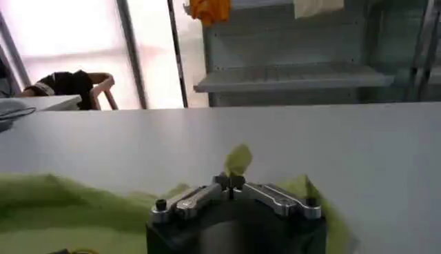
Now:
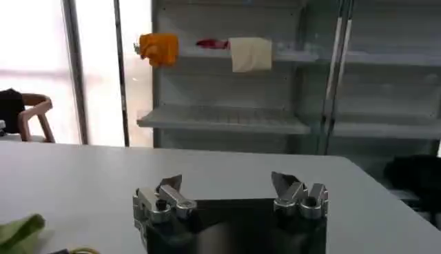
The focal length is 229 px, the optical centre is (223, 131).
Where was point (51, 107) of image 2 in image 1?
[113, 83]
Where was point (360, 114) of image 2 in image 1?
out of view
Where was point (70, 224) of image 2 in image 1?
[154, 182]
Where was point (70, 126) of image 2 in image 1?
[131, 100]
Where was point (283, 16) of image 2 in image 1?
out of view
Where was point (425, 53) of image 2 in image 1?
out of view
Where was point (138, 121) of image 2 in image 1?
[194, 86]
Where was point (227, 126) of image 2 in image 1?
[289, 84]
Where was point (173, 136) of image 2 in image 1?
[229, 101]
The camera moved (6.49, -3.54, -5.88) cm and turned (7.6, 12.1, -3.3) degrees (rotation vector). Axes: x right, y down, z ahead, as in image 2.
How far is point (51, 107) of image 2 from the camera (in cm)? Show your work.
In image 1: (113, 83)
Lens distortion: small
With the camera's turn undone = (113, 83) rotated by (-7.6, -12.1, 3.3) degrees = (52, 101)
Parallax in y = 101 - 107 = -6 px, too small to triangulate
Depth by eye: about 155.8 cm
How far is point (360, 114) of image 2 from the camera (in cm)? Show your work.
In image 1: out of view, so can't triangulate
Depth by eye: about 152.6 cm
